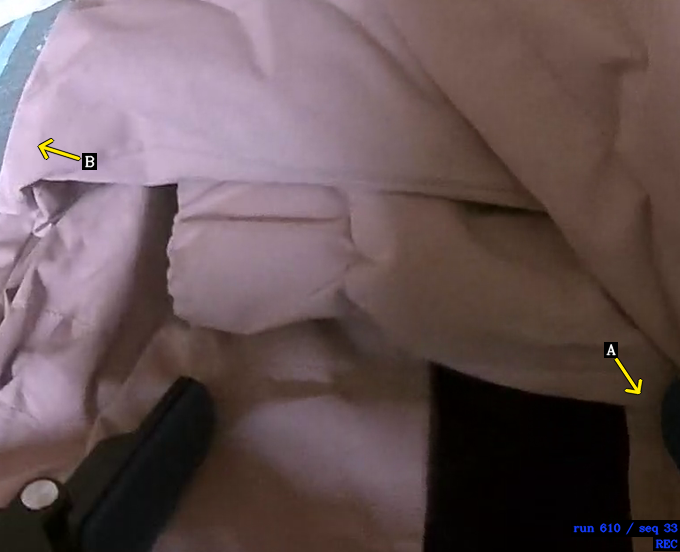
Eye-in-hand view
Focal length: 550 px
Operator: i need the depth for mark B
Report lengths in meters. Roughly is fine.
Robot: 0.11
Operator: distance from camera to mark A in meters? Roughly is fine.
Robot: 0.10
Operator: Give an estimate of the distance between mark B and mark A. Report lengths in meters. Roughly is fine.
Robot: 0.14
